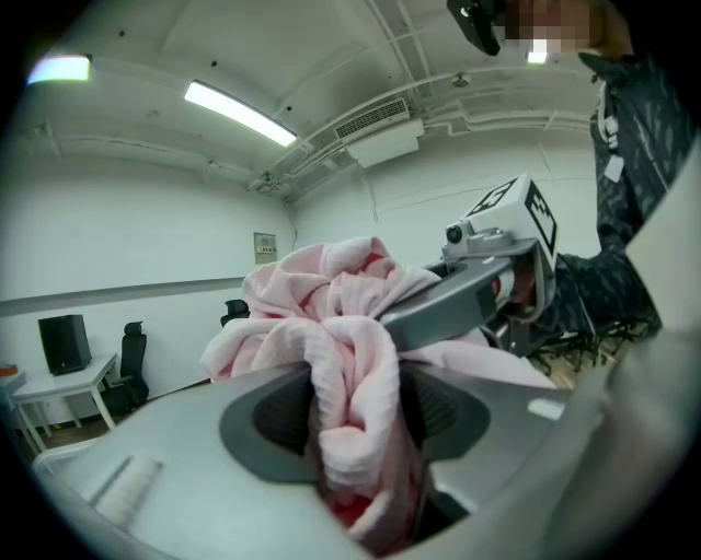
measured depth of the spot at pixel (217,304): 1.99 m
farther from camera (the spot at pixel (356,231) vs the spot at pixel (435,217)): the spot at pixel (356,231)
straight-line distance the spot at pixel (217,304) to the spot at pixel (269,170): 2.15 m
nearer to lens (the spot at pixel (269,170) / the spot at pixel (381,132)): the spot at pixel (381,132)
depth gap the spot at pixel (229,287) vs the spot at pixel (360,141): 0.48 m
the spot at pixel (381,132) / the spot at pixel (229,287) distance: 2.99 m
line length the spot at pixel (360,141) to the spot at pixel (356,231): 1.31 m
